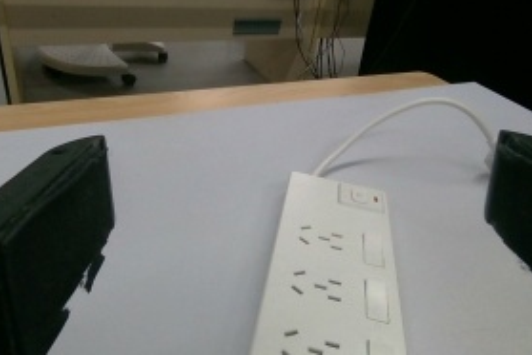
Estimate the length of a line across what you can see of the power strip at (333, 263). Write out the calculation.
Real span: about 8.7 cm
Edges: (271, 263), (393, 263)
Apparent span = 393 - 271 = 122 px
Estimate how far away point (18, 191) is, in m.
0.07
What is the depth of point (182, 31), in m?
1.54
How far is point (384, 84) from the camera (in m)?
0.68
